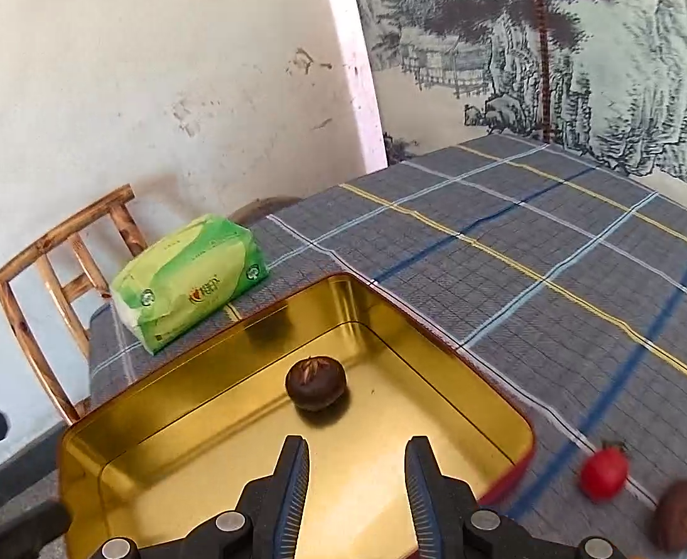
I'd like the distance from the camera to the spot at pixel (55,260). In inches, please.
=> Its depth is about 28.8 inches.
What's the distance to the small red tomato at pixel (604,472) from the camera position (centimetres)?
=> The small red tomato at pixel (604,472) sits about 14.3 centimetres away.
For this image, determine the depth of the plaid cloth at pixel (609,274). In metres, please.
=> It's roughly 0.291 metres from the lens.
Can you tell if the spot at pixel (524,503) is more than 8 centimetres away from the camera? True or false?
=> true
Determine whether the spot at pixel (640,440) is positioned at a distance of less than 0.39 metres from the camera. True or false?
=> true
